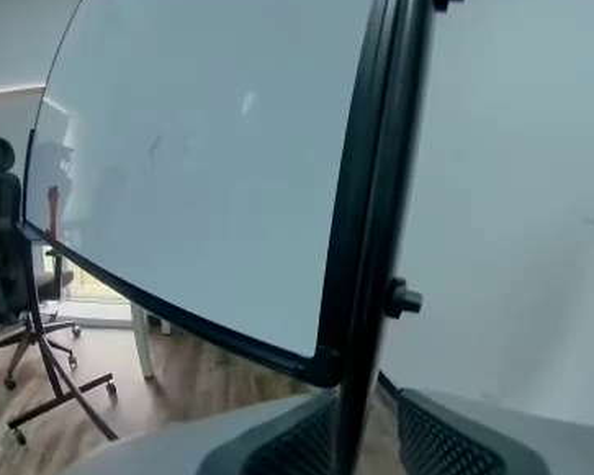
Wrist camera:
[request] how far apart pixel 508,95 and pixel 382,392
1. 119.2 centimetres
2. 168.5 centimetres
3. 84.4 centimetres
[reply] 2.
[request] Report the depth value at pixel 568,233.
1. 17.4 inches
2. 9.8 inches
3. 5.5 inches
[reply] 1.
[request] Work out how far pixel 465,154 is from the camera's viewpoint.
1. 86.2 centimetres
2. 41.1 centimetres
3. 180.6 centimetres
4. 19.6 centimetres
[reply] 1.
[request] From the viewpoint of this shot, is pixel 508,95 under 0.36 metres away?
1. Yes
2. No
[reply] 2.
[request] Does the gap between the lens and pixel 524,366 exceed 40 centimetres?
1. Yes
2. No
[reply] 1.
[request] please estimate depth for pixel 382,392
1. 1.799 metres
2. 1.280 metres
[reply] 2.
